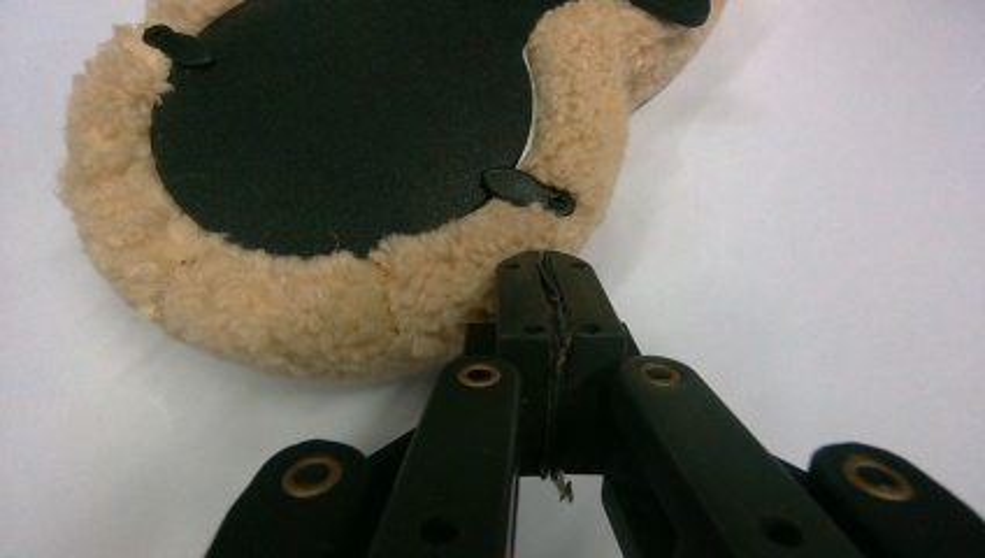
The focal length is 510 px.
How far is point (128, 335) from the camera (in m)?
0.12
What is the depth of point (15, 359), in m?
0.12
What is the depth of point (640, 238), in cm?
13.7
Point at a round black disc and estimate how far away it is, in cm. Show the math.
Pixel: (331, 138)
Edges: (154, 127), (528, 127)
Apparent span = 528 − 154 = 374 px
True span ≈ 8.7 cm
Distance = focal length × true span / apparent span = 510 × 8.7 / 374 = 11.9 cm
